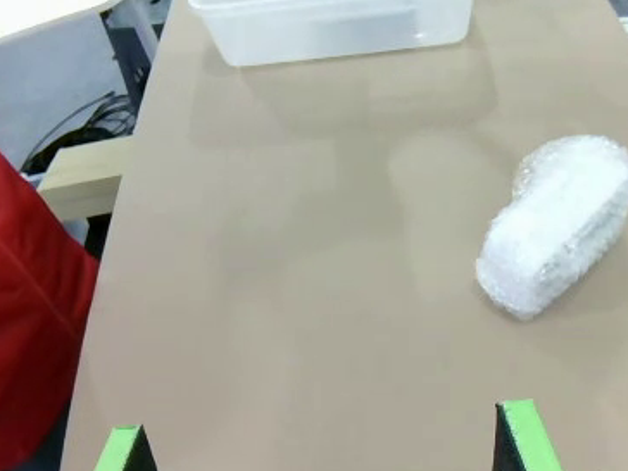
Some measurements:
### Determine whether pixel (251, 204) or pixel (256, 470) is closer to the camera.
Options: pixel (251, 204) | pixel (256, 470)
pixel (256, 470)

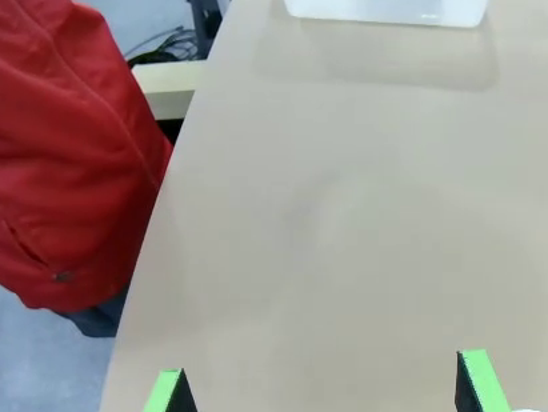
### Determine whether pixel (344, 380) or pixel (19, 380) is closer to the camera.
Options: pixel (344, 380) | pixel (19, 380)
pixel (344, 380)

